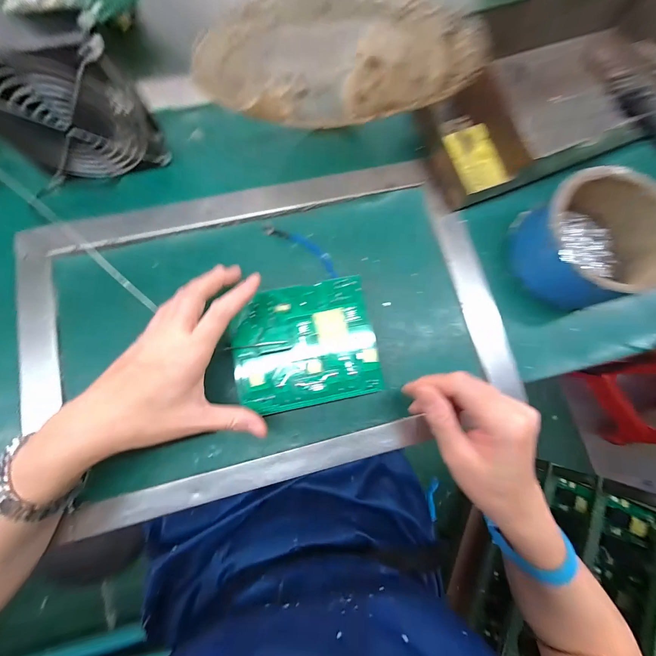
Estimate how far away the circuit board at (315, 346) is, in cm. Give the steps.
Endpoints: (233, 362), (375, 333)
Real size ≈ 13.6 cm
Size in pixels = √((375 - 233)² + (362 - 333)²) = 145 px
Focal length ≈ 290 px
Distance from the camera = focal length · real size / size in pixels = 290 · 13.6 / 145 = 27.2 cm
